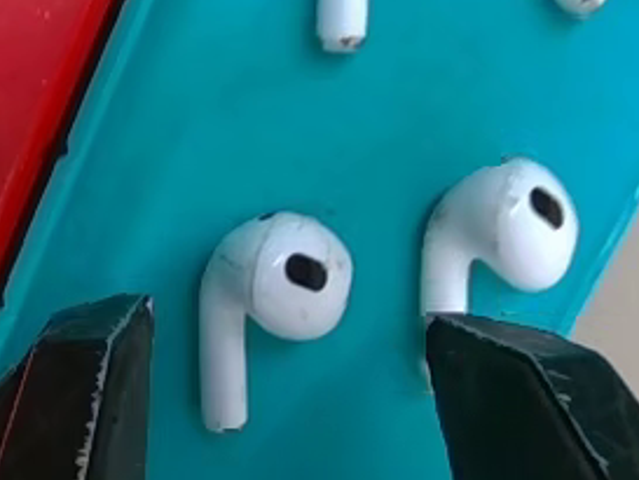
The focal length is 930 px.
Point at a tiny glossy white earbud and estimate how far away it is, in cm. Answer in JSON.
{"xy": [277, 272], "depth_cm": 10.9}
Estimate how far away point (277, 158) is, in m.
0.12
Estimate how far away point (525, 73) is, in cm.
11.6
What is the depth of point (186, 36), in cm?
11.0
